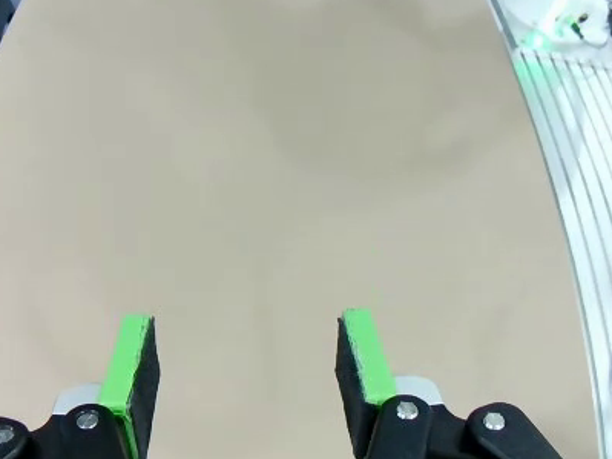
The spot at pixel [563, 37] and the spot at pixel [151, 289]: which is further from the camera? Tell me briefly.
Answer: It's the spot at pixel [563, 37].
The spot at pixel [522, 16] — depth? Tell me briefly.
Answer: Depth: 859 mm.
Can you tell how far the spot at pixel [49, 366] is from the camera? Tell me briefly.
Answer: Its depth is about 384 mm.
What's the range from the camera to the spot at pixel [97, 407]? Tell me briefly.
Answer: Its depth is about 100 mm.
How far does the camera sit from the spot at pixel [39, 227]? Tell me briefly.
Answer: The camera is 439 mm from the spot at pixel [39, 227].
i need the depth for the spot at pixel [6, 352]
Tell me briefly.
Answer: Close to 383 mm.
